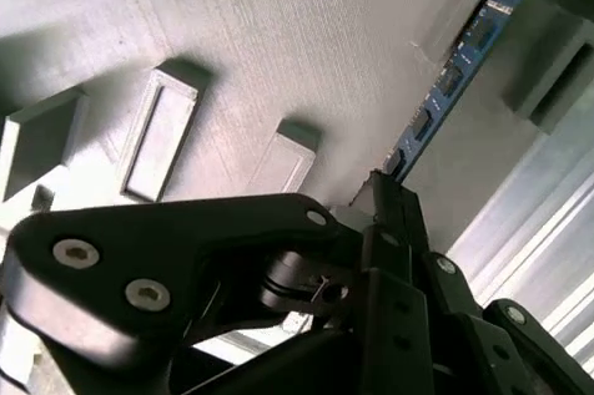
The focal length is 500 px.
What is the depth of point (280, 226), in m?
0.107
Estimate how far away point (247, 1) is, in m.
0.169
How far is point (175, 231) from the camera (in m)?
0.090
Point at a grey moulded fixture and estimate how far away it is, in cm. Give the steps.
Location: (176, 86)
Edges: (134, 120), (186, 140)
Size in the image = sqrt((186 - 134)^2 + (140 - 120)^2) = 56 px
True size: about 1.9 cm
Distance = focal length * true size / size in the image = 500 * 1.9 / 56 = 17.0 cm
